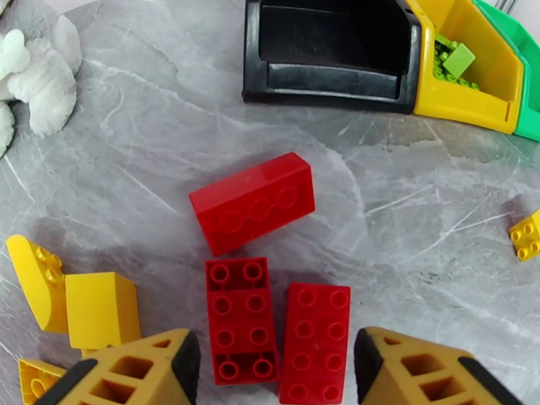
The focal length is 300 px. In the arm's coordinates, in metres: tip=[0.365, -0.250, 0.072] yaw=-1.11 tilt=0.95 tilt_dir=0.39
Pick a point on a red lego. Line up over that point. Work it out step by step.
Red lego: pixel (240, 310)
Going straight down, the gripper lands at: (274, 339)
Offset right in the image ≈ -0.016 m
Offset up in the image ≈ 0.013 m
Image right, in the arm's axes = (cos(yaw), sin(yaw)) = (cos(-1.11), sin(-1.11)) = (0.445, -0.896)
Image up, in the arm's axes = (-sin(yaw), cos(yaw)) = (0.896, 0.445)
Move = offset right × image right + offset up × image up = -0.016 × (0.445, -0.896) + 0.013 × (0.896, 0.445) = (0.005, 0.020) m
New position = tip + move = (0.365, -0.250) + (0.005, 0.020) = (0.370, -0.230) m
Distance to move = √(0.005² + 0.020²) = 0.021 m
Lined up already (within 0.02 m)? 0.021 ≥ 0.02, so no
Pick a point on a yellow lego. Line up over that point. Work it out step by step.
Yellow lego: pixel (36, 266)
Going straight down, the gripper lands at: (274, 339)
Offset right in the image ≈ -0.133 m
Offset up in the image ≈ 0.020 m
Image right, in the arm's axes = (cos(yaw), sin(yaw)) = (cos(-1.11), sin(-1.11)) = (0.445, -0.896)
Image up, in the arm's axes = (-sin(yaw), cos(yaw)) = (0.896, 0.445)
Move = offset right × image right + offset up × image up = -0.133 × (0.445, -0.896) + 0.020 × (0.896, 0.445) = (-0.041, 0.128) m
New position = tip + move = (0.365, -0.250) + (-0.041, 0.128) = (0.324, -0.122) m
Distance to move = √((-0.041)² + 0.128²) = 0.134 m
Lined up already (within 0.02 m)? 0.134 ≥ 0.02, so no
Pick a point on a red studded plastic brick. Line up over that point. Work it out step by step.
Red studded plastic brick: pixel (240, 208)
Going straight down, the gripper lands at: (274, 339)
Offset right in the image ≈ -0.018 m
Offset up in the image ≈ 0.063 m
Image right, in the arm's axes = (cos(yaw), sin(yaw)) = (cos(-1.11), sin(-1.11)) = (0.445, -0.896)
Image up, in the arm's axes = (-sin(yaw), cos(yaw)) = (0.896, 0.445)
Move = offset right × image right + offset up × image up = -0.018 × (0.445, -0.896) + 0.063 × (0.896, 0.445) = (0.048, 0.044) m
New position = tip + move = (0.365, -0.250) + (0.048, 0.044) = (0.413, -0.206) m
Distance to move = √(0.048² + 0.044²) = 0.065 m
Lined up already (within 0.02 m)? 0.065 ≥ 0.02, so no
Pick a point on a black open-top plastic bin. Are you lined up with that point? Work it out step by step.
Black open-top plastic bin: pixel (334, 34)
Going straight down, the gripper lands at: (274, 339)
Offset right in the image ≈ 0.059 m
Offset up in the image ≈ 0.262 m
Image right, in the arm's axes = (cos(yaw), sin(yaw)) = (cos(-1.11), sin(-1.11)) = (0.445, -0.896)
Image up, in the arm's axes = (-sin(yaw), cos(yaw)) = (0.896, 0.445)
Move = offset right × image right + offset up × image up = 0.059 × (0.445, -0.896) + 0.262 × (0.896, 0.445) = (0.261, 0.064) m
New position = tip + move = (0.365, -0.250) + (0.261, 0.064) = (0.626, -0.186) m
Distance to move = √(0.261² + 0.064²) = 0.269 m
Lined up (within 0.02 m)? 0.269 ≥ 0.02, so no
